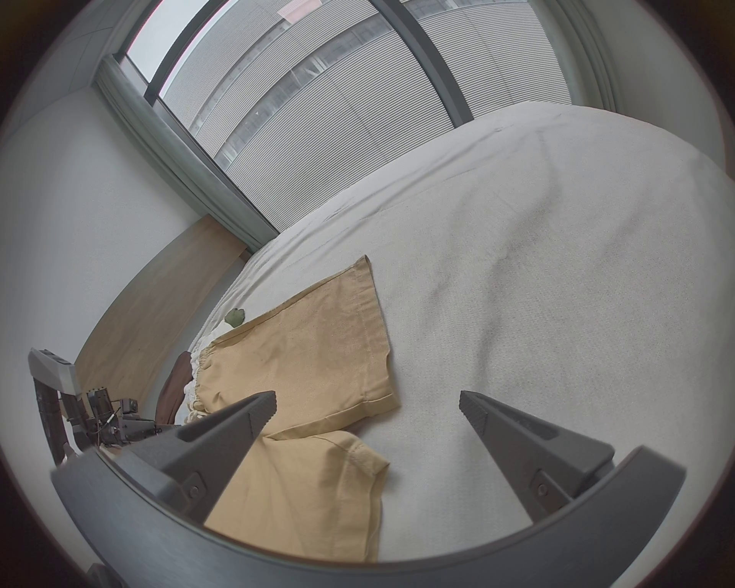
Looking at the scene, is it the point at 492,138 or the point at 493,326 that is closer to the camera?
the point at 493,326

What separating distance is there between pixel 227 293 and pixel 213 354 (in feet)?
2.425

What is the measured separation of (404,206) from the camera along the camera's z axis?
368 mm

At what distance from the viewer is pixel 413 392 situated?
0.454ft

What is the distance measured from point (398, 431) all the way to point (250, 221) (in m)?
1.455

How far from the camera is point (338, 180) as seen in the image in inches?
42.75

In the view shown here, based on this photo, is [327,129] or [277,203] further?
[277,203]

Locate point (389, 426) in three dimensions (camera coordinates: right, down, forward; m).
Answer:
(0.016, 0.097, 0.130)

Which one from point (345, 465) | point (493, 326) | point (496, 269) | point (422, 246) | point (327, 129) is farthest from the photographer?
point (327, 129)

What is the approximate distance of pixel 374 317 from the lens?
8.34 inches

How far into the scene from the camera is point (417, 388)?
13.9cm

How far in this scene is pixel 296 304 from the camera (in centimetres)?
35.5

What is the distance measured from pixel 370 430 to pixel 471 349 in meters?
0.098

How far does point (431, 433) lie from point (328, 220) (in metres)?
0.649

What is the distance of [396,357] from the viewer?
169mm

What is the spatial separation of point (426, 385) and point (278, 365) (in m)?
0.219

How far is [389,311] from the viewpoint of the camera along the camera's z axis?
21.4cm

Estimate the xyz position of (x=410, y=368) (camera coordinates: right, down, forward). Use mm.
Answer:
(35, 60, 154)

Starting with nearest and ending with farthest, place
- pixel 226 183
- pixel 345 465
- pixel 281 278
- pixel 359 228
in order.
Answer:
pixel 345 465 < pixel 359 228 < pixel 281 278 < pixel 226 183

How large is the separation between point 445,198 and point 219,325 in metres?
0.665

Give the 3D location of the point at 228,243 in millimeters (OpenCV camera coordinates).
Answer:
(-979, -362, 1205)

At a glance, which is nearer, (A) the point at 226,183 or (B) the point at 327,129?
(B) the point at 327,129

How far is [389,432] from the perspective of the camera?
5.01 inches
